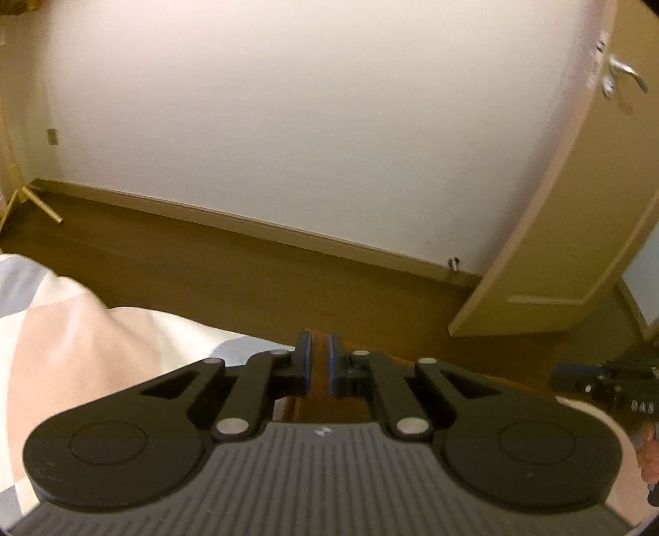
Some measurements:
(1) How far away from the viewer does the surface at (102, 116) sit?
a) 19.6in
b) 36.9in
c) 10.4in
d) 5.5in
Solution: b
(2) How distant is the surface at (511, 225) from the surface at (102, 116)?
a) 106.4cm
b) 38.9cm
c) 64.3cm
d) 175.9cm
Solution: d
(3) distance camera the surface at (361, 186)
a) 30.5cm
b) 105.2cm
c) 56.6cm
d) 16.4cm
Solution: b
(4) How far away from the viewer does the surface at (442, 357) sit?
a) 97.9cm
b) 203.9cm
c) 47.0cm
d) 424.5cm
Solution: a
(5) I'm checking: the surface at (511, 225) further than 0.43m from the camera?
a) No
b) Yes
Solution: b
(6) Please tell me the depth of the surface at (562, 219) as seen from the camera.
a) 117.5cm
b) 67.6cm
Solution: b
